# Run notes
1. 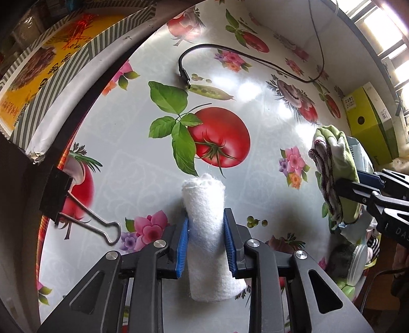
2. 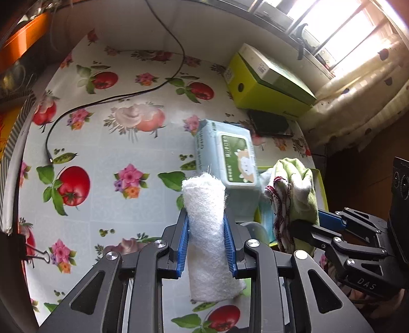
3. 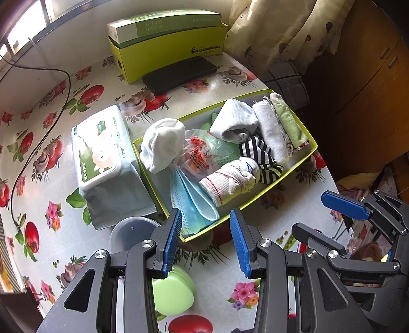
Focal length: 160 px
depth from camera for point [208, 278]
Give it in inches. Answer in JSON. {"value_in": 7.3}
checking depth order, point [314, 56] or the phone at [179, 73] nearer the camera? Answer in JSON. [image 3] {"value": "phone at [179, 73]"}
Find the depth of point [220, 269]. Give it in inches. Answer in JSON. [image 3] {"value_in": 7.5}
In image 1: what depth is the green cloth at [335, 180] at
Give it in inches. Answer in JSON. {"value_in": 4.7}
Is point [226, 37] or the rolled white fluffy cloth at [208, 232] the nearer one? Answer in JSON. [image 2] {"value": "rolled white fluffy cloth at [208, 232]"}
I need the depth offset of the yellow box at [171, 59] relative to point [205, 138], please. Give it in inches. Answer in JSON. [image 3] {"value_in": 3.2}
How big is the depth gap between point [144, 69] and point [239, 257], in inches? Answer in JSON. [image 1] {"value_in": 3.1}
